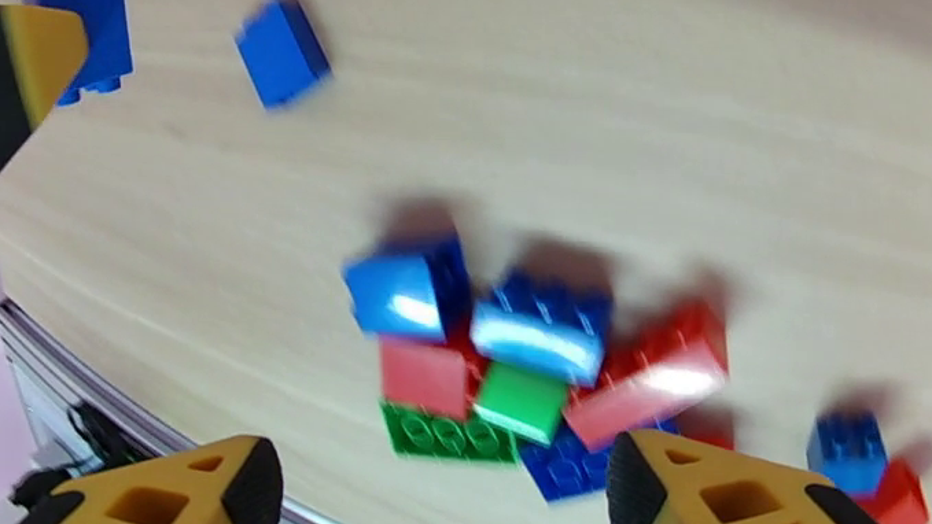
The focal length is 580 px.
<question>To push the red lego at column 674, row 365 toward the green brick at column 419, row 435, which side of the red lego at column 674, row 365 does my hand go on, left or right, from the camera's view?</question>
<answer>Right</answer>
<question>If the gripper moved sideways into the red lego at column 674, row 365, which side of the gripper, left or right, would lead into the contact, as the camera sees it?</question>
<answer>Right</answer>
